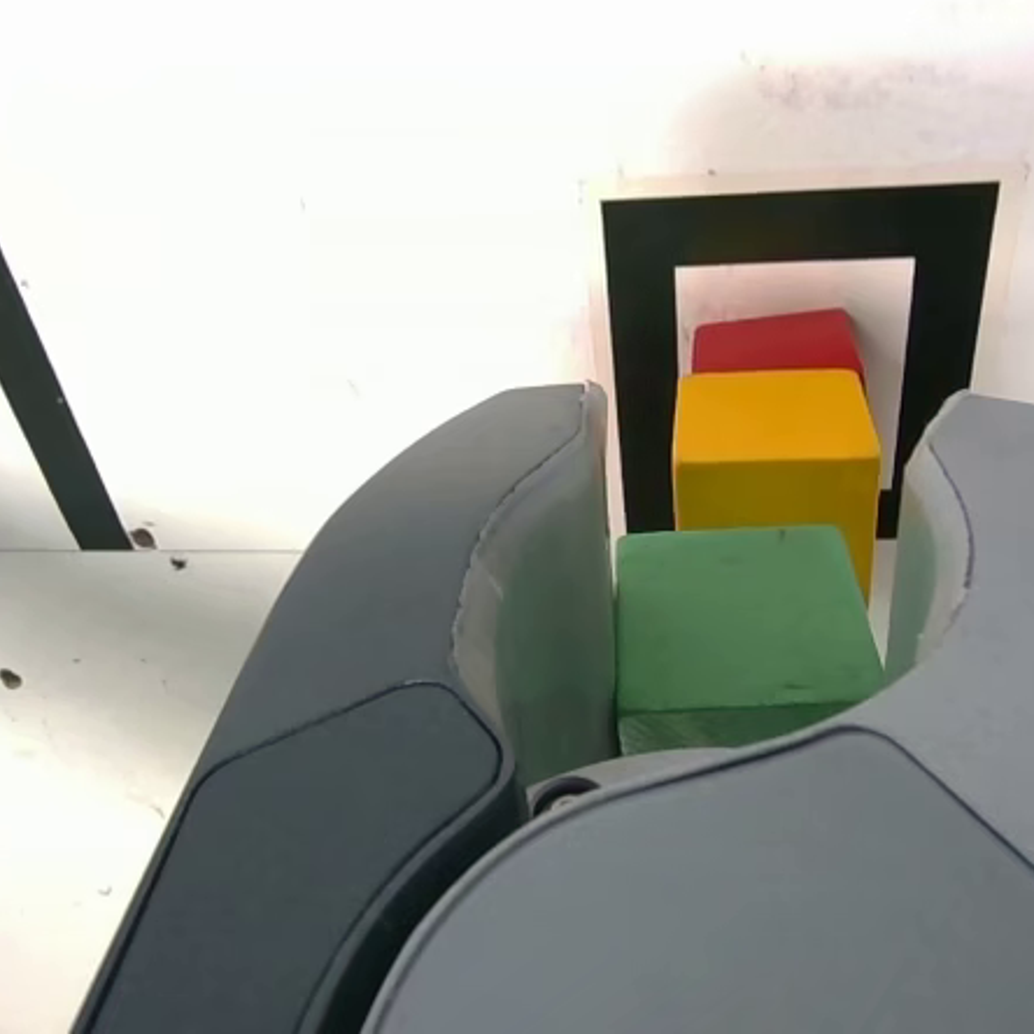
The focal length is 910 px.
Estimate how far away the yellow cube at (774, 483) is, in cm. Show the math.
Real size ~ 4.0 cm
Edges: (674, 483), (879, 483)
Size in pixels = 879 - 674 = 205 px
Depth = focal length * real size / size in pixels = 910 * 4.0 / 205 = 17.8 cm
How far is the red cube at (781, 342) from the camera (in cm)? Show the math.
Real size ~ 4.2 cm
Edges: (692, 340), (858, 344)
Size in pixels = sqrt((858 - 692)**2 + (344 - 340)**2) = 166 px
Depth = focal length * real size / size in pixels = 910 * 4.2 / 166 = 23.0 cm
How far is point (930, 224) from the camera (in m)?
0.226
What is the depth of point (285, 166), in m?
0.235
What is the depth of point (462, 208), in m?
0.236
